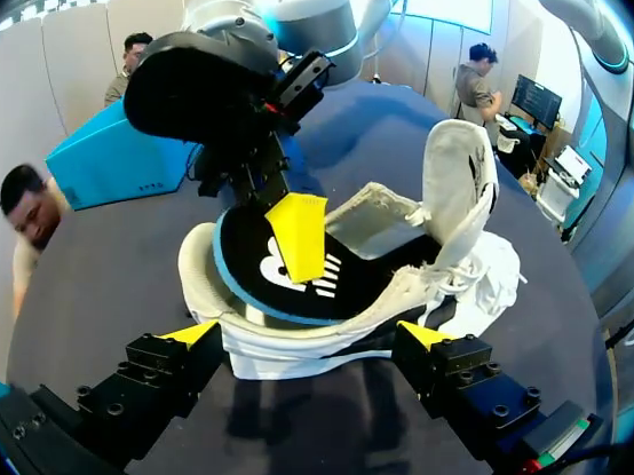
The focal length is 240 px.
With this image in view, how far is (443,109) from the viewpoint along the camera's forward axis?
1770mm

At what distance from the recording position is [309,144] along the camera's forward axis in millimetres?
414

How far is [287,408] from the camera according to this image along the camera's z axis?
5.99 inches

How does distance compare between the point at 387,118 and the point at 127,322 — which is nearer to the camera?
the point at 127,322

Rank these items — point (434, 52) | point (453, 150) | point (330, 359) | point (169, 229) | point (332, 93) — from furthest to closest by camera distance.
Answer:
point (434, 52)
point (332, 93)
point (169, 229)
point (330, 359)
point (453, 150)

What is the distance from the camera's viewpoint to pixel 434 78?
5.229ft

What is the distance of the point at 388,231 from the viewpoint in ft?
0.510

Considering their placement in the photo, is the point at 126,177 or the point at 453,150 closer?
the point at 453,150

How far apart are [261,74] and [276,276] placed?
0.367ft

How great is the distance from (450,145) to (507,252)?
14.0 cm

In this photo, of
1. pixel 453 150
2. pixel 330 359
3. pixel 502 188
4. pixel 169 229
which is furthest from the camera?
pixel 502 188

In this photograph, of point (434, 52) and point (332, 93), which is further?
point (434, 52)

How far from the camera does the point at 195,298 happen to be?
0.107 meters

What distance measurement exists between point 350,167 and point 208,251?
291 mm

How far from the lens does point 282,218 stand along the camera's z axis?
10.7 cm

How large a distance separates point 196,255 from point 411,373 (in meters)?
0.115

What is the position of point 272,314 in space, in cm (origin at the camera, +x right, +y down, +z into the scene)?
(-1.9, 3.3, 9.8)

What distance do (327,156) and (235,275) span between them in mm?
334

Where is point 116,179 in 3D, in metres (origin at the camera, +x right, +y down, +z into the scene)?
(-0.331, -0.095, 0.289)

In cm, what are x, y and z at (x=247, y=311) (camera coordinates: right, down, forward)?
(-3.7, 4.0, 12.2)

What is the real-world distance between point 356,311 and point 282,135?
0.102m

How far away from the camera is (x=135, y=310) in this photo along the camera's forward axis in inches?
7.79

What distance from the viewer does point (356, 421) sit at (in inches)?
5.68
